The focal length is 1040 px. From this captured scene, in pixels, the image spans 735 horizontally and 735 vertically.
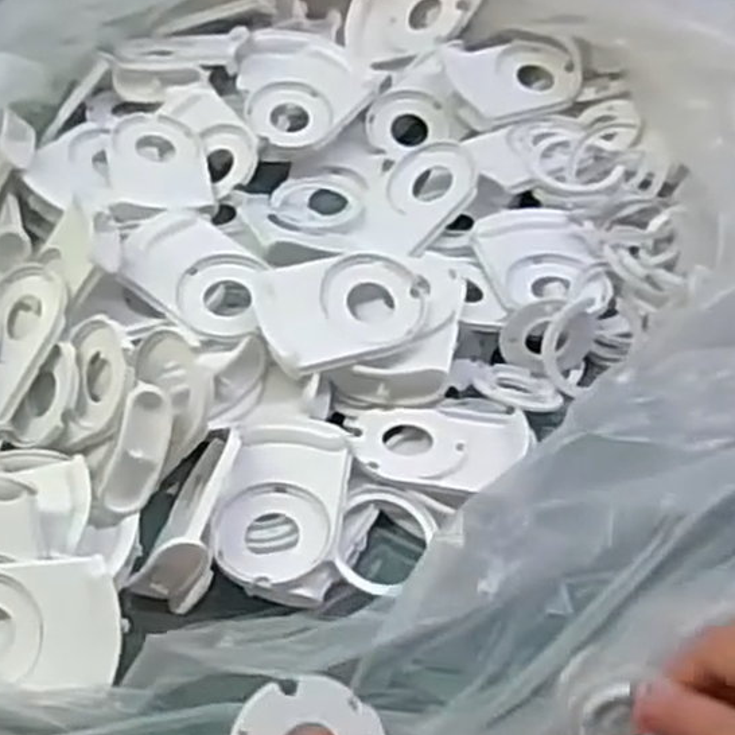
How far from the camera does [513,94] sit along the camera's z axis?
0.671 meters

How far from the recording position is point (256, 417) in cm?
49.2

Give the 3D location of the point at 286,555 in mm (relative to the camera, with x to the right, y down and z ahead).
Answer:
(-35, 81, 440)

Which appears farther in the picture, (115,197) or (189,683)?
(115,197)

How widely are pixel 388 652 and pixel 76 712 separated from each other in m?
0.122

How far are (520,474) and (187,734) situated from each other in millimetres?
169

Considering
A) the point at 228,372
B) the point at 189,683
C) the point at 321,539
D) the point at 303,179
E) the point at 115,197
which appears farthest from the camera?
the point at 303,179

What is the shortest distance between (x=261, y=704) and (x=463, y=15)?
1.665 ft

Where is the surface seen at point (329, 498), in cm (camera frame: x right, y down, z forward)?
(-1.7, 5.8, 45.5)

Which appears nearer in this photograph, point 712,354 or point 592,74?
point 712,354

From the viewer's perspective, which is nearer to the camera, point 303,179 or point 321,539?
point 321,539

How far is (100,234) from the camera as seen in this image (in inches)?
19.34

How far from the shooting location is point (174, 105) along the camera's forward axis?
0.642 m

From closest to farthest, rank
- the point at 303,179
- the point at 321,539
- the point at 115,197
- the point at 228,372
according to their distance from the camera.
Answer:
1. the point at 321,539
2. the point at 228,372
3. the point at 115,197
4. the point at 303,179

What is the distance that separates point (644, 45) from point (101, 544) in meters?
0.407

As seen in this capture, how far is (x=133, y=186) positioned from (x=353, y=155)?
140 millimetres

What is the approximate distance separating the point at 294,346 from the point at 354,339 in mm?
31

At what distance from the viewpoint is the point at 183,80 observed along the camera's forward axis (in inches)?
25.81

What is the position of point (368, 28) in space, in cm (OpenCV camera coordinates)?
(-0.2, -22.4, 72.4)

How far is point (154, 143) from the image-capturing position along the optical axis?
62.4 cm

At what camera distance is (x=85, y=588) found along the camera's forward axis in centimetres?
40.8

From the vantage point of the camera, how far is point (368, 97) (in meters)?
0.651

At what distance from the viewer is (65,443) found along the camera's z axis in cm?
47.6
